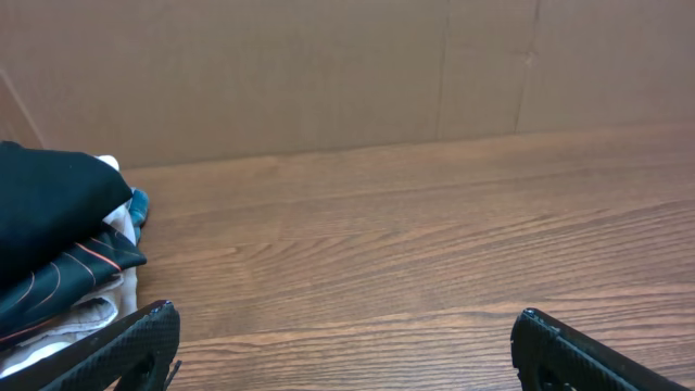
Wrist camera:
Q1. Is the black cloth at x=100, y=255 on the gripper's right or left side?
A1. Left.

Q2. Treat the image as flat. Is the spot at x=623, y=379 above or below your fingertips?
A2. Below.

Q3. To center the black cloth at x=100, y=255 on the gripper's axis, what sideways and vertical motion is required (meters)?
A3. Left 0.182 m, then down 0.080 m.

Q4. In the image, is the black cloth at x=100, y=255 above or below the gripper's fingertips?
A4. Above.

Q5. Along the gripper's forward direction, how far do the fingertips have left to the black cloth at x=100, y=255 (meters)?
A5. Approximately 0.141 m.

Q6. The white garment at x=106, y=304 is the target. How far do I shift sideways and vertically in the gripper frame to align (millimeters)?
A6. Left 184 mm, then down 119 mm.

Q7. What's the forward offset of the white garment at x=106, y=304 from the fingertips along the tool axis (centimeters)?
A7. Approximately 13.2 cm.

